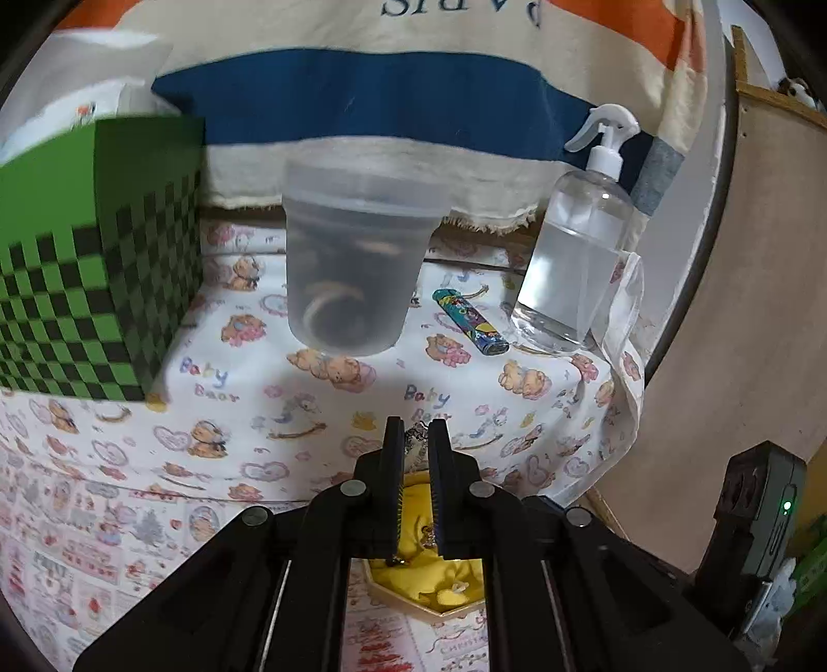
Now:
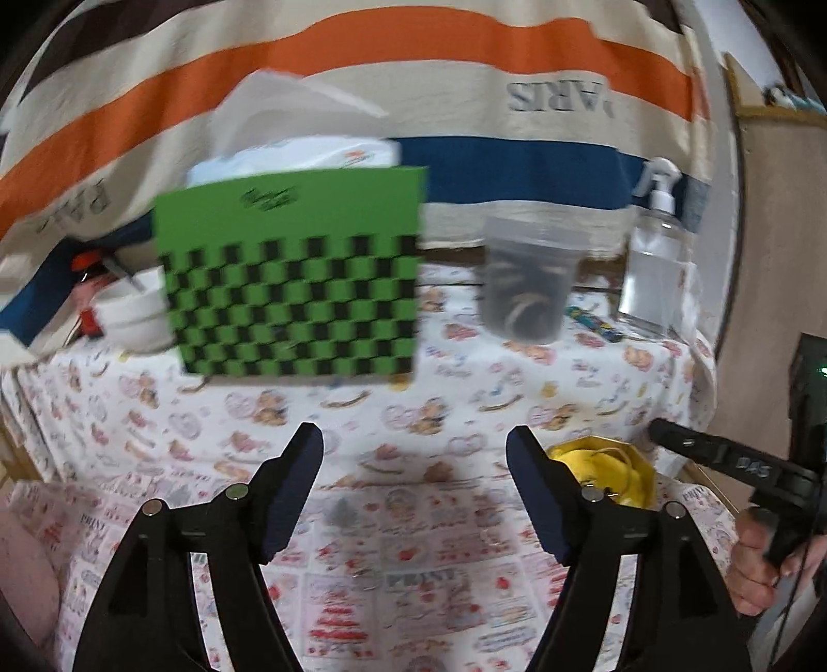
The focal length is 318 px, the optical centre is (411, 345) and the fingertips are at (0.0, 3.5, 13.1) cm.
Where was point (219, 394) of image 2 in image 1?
[24, 399]
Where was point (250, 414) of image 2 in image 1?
[50, 420]
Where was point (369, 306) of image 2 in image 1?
[73, 324]
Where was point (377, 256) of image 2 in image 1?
[58, 262]
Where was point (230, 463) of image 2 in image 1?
[59, 463]
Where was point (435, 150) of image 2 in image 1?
[245, 74]
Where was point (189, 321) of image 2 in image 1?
out of view
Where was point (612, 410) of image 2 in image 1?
[477, 445]
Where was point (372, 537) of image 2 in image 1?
[173, 561]
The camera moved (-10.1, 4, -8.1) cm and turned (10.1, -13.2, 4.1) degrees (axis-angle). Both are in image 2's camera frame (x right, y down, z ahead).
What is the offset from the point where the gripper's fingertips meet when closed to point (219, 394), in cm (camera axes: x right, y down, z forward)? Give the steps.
In image 1: (24, 399)
Lens distortion: too large to triangulate
Depth ~ 22.3 cm
Right of the camera ~ -15.7 cm
Down from the camera ~ 4.0 cm
From the fingertips = (right, down, depth) - fingertips = (-15.7, 4.0, 22.3) - (0.0, 3.5, 13.1) = (-15.7, 0.5, 9.2) cm
Is that point where the fingertips would close? no
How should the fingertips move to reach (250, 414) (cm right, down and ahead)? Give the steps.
In image 1: (50, 420)
Lens distortion: too large to triangulate
Depth ~ 23.4 cm
Right of the camera ~ -13.3 cm
Down from the camera ~ 5.7 cm
From the fingertips = (right, down, depth) - fingertips = (-13.3, 5.7, 23.4) - (0.0, 3.5, 13.1) = (-13.3, 2.2, 10.3) cm
Is that point where the fingertips would close? no
